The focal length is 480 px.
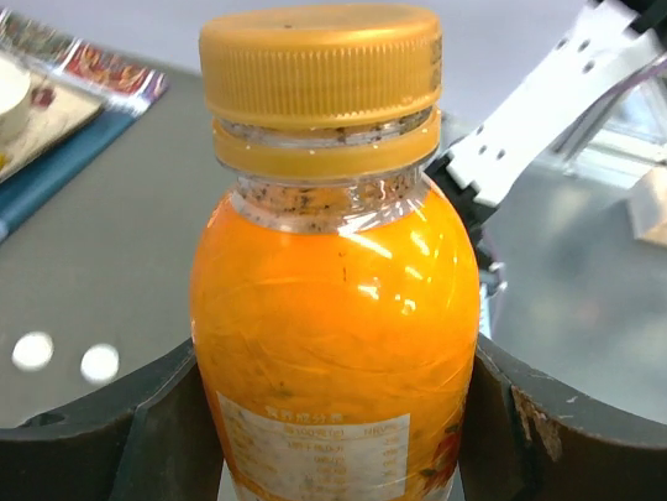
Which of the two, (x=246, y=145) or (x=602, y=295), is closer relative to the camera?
(x=246, y=145)

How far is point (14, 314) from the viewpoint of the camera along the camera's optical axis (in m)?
0.469

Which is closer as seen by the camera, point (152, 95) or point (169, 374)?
point (169, 374)

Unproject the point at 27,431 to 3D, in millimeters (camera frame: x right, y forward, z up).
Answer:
(-42, 66, -25)

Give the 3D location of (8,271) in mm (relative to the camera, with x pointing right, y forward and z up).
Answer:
(-335, 494, -22)

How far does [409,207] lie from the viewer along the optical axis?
83mm

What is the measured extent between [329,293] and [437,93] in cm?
3.5

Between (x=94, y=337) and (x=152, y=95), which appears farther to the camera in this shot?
(x=152, y=95)

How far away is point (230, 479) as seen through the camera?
42.4 centimetres

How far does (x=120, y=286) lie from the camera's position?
512 mm

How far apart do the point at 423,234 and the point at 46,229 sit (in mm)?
560

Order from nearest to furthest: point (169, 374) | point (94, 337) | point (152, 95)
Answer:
point (169, 374)
point (94, 337)
point (152, 95)

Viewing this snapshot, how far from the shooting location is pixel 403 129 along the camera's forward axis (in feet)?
0.235

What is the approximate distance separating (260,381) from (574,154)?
87.3 cm

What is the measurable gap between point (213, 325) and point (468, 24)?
717mm

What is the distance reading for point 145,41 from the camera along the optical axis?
2.461 ft

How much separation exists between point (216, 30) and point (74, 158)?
608 mm

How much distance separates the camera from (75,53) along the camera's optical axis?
708 mm

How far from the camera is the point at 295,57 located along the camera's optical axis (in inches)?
2.45

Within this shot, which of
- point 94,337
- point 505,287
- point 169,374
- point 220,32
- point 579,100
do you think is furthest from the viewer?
point 505,287

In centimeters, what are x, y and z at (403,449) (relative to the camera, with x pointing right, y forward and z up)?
(1.3, 9.0, -3.8)

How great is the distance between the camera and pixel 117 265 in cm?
52.6

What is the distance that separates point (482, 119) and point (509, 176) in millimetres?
374
